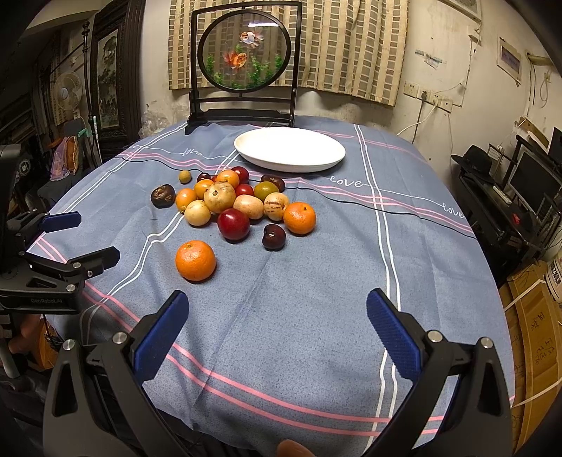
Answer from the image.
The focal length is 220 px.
**If the dark round fruit located at (162, 197) slides left in the image, does the sideways gap between it and the pale round fruit located at (250, 205) get smaller?**
no

**Someone directly behind the camera, looking where it looks, wants to face the dark round fruit located at (162, 197). Should they turn right or left?**
left

